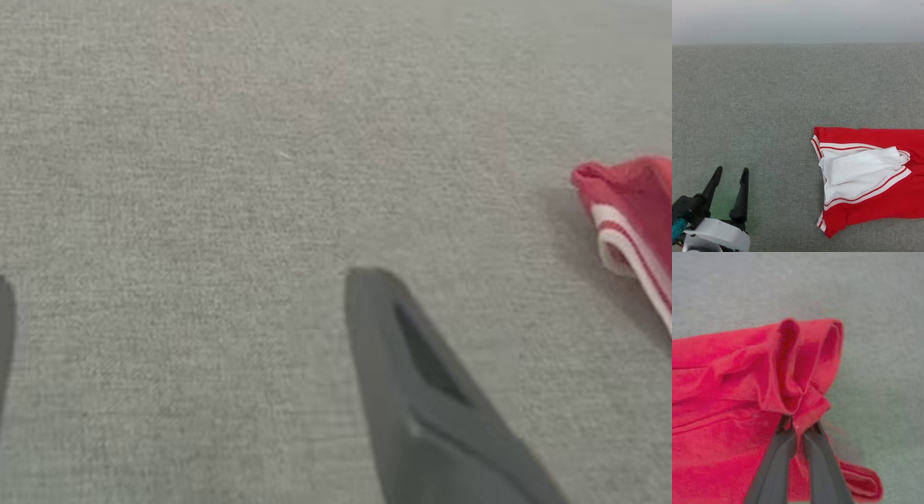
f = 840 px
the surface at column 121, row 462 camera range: 16.2 centimeters.
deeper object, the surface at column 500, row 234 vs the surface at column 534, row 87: The surface at column 534, row 87.
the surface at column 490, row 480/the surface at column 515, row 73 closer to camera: The surface at column 490, row 480.
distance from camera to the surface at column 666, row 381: 22.0 centimeters.
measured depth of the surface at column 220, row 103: 25.1 centimeters.
